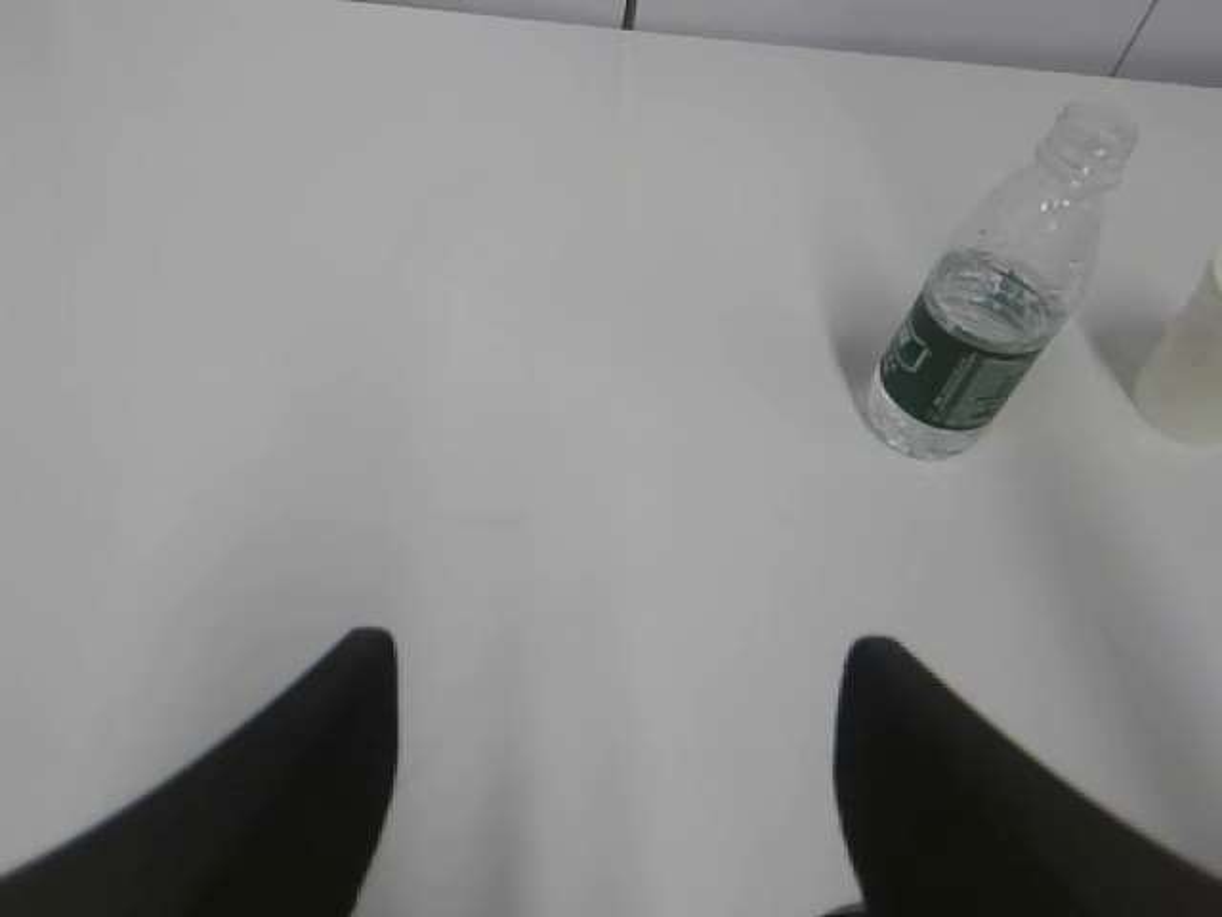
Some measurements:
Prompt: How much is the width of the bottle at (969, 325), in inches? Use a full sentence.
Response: The bottle at (969, 325) has a width of 2.1 in.

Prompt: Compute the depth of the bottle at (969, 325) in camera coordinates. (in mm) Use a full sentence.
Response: The bottle at (969, 325) lies at roughly 373 mm from the camera.

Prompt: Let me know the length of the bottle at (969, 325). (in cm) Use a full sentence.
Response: Judging from the image, the bottle at (969, 325) is about 16.3 cm long.

